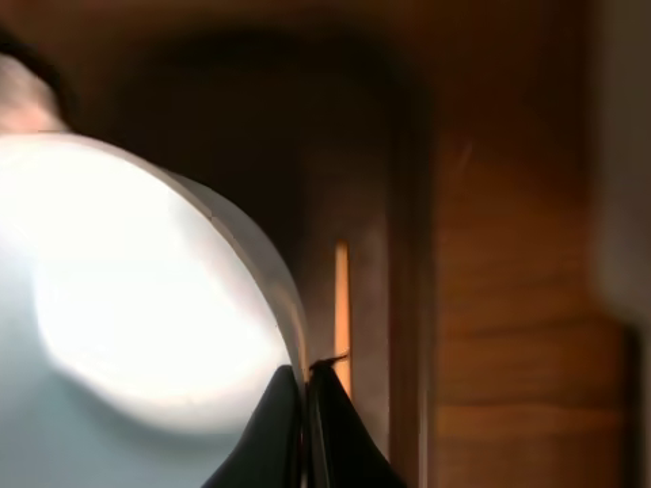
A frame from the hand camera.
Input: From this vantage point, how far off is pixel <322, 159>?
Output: 187 mm.
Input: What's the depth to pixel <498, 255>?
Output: 191 mm.
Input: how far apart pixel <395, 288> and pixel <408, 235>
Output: 23 mm.
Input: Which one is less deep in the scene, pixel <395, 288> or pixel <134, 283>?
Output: Pixel <134, 283>.
